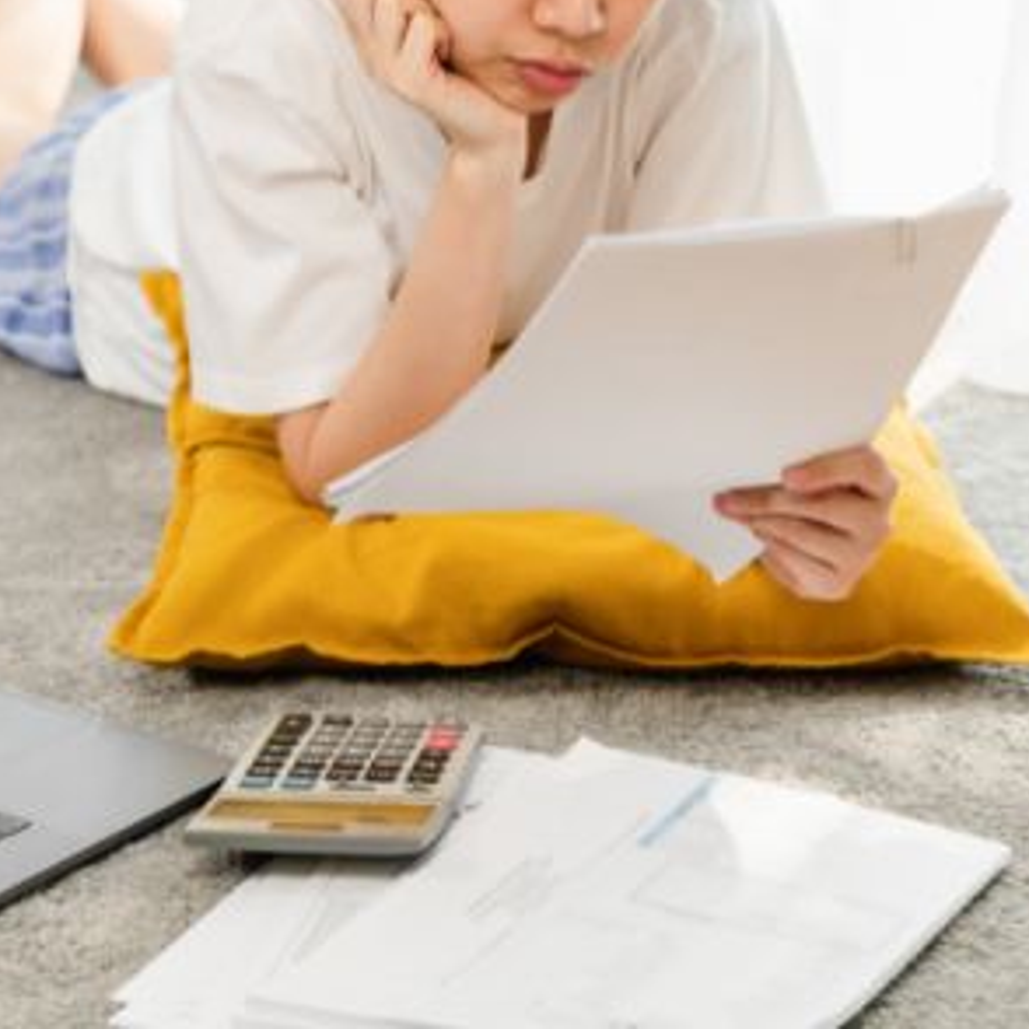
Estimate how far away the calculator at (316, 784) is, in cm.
147.0
